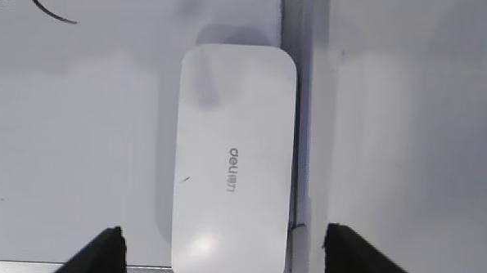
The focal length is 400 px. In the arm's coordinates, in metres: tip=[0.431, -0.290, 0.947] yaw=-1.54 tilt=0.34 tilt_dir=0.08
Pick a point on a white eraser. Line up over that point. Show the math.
White eraser: pixel (232, 167)
Going straight down, the gripper lands at: (223, 201)
Offset right in the picture ≈ 0.006 m
Offset up in the picture ≈ 0.018 m
Picture right, in the arm's axes = (cos(yaw), sin(yaw)) = (cos(-1.54), sin(-1.54)) = (0.031, -1.000)
Picture up, in the arm's axes = (-sin(yaw), cos(yaw)) = (1.000, 0.031)
Move = offset right × picture right + offset up × picture up = 0.006 × (0.031, -1.000) + 0.018 × (1.000, 0.031) = (0.018, -0.005) m
New position = tip + move = (0.431, -0.290) + (0.018, -0.005) = (0.449, -0.295) m
Distance to move = √(0.018² + (-0.005)²) = 0.019 m
Already lined up (within 0.02 m)? 0.019 < 0.02, so yes
